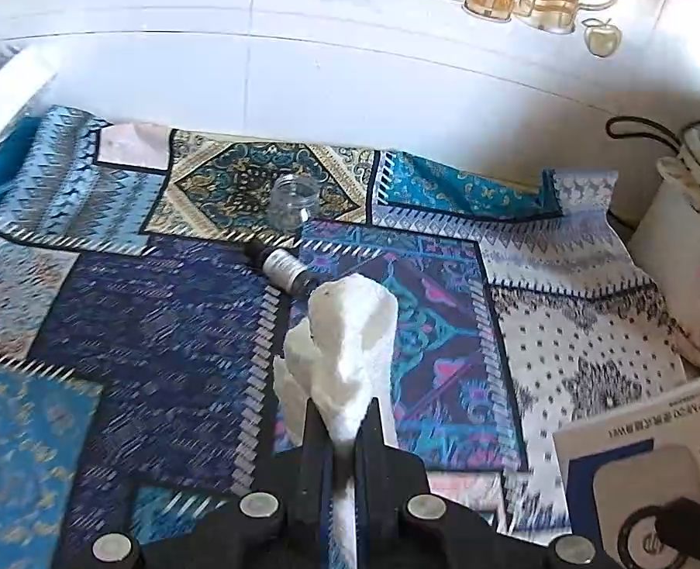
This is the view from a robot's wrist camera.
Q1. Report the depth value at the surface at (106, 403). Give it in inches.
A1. I'd estimate 12.7 in.

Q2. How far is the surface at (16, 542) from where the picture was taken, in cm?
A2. Looks like 22.9 cm.

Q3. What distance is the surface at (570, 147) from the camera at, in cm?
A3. Looks like 52.1 cm.

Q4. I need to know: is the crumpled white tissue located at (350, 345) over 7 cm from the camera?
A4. yes

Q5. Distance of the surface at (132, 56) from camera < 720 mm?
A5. yes

